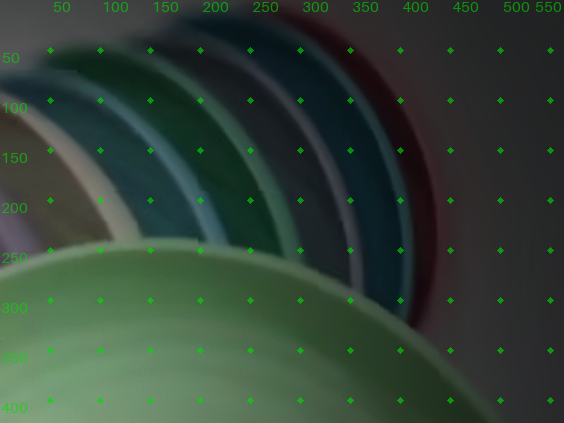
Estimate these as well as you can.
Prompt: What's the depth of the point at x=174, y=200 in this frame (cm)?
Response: 40.5

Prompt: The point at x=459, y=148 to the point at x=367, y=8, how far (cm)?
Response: 7.7

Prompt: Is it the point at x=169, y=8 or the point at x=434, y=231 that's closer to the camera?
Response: point at x=434, y=231

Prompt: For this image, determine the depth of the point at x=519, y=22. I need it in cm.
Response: 46.7

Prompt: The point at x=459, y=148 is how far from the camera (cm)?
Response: 50.9

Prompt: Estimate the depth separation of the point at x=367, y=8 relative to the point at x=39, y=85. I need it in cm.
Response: 9.5

